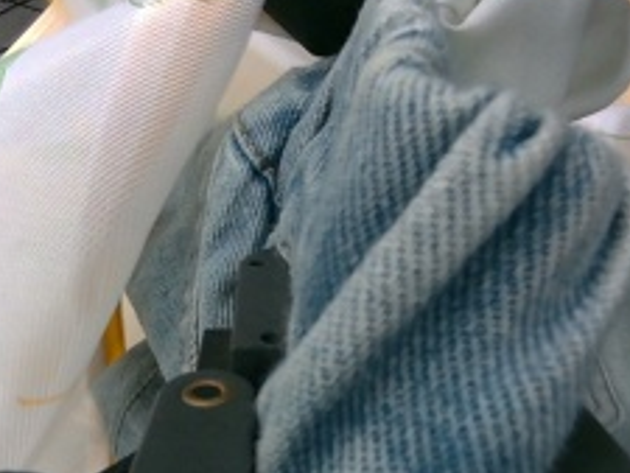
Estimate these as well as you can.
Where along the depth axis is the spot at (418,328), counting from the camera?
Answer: I'd say 2.4 in.
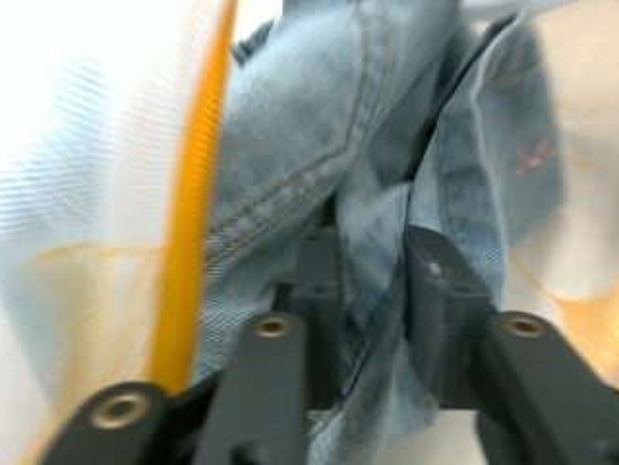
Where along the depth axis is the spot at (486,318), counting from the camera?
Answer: I'd say 2.8 in.
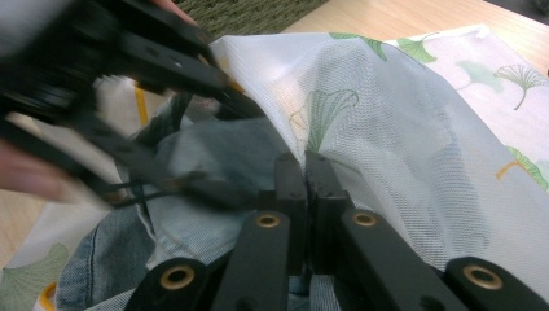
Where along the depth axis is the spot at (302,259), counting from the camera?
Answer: I'd say 3.1 in.
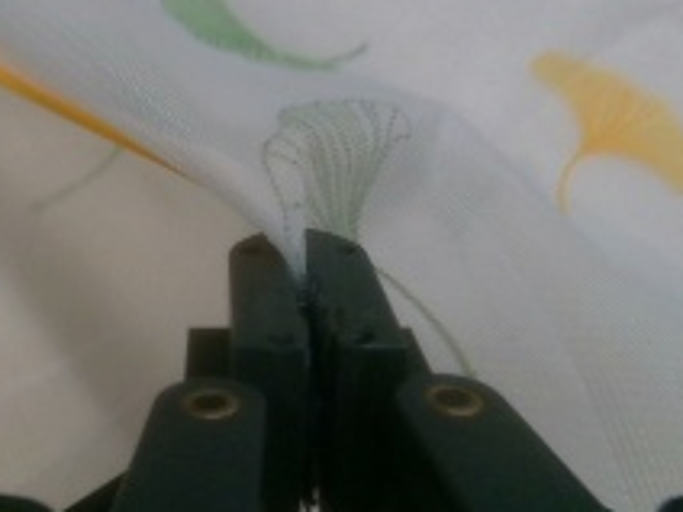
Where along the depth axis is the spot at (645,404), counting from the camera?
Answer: I'd say 7.5 in.
